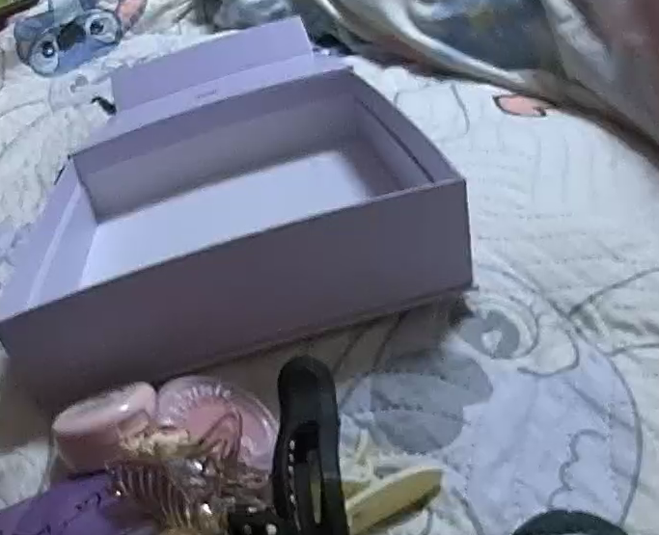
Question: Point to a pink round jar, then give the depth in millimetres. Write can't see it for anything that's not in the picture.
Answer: (103, 427), 214 mm

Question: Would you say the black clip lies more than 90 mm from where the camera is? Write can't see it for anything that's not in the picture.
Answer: Yes.

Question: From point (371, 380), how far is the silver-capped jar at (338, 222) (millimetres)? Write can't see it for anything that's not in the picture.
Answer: can't see it

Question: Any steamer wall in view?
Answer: No.

